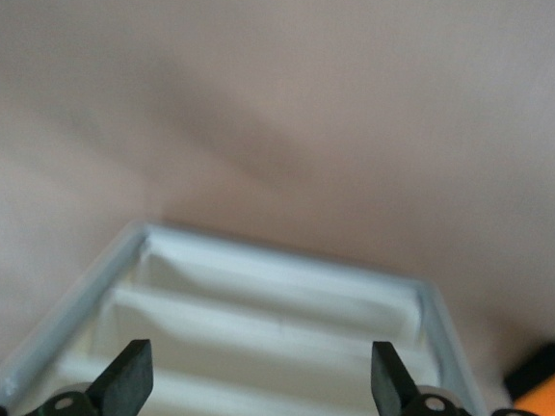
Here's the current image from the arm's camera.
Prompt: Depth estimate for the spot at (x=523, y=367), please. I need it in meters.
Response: 0.369 meters

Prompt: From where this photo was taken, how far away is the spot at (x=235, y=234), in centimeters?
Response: 35.6 centimeters

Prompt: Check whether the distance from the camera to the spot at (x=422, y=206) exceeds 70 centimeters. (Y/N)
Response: N

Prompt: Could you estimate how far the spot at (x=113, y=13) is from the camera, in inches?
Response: 11.1 inches

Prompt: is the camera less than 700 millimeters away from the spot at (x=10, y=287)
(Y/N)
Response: Y

